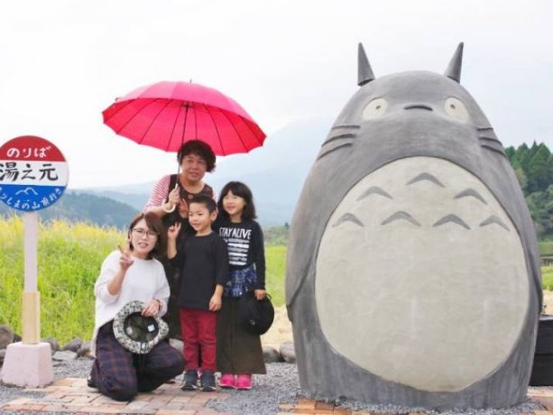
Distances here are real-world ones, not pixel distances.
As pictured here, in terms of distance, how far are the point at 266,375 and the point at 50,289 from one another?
462 cm

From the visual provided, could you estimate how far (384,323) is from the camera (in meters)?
4.37

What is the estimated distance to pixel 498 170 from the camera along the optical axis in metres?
4.79

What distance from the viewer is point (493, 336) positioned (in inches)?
175

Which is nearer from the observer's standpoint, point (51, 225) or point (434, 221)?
point (434, 221)

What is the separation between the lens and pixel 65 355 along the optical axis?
754 cm

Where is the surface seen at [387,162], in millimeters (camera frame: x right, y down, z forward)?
(695, -280, 4619)

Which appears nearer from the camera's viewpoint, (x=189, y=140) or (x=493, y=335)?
(x=493, y=335)

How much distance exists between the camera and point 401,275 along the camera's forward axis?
14.3ft

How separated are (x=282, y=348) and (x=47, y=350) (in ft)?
8.61

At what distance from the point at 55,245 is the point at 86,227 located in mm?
1165

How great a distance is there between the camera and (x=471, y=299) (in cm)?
436

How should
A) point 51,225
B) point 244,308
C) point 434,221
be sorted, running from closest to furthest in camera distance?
point 434,221 → point 244,308 → point 51,225

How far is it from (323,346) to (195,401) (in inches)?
36.7

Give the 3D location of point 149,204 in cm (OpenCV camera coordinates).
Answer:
(-98, -2, 569)

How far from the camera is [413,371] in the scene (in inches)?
174

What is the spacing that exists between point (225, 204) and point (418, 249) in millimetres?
1547

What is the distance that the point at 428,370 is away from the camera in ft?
14.4

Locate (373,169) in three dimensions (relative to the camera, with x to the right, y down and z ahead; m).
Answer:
(0.61, -0.24, 4.63)

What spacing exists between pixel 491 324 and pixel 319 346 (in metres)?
1.06

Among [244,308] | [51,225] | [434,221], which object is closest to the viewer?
[434,221]

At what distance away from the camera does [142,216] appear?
517 centimetres
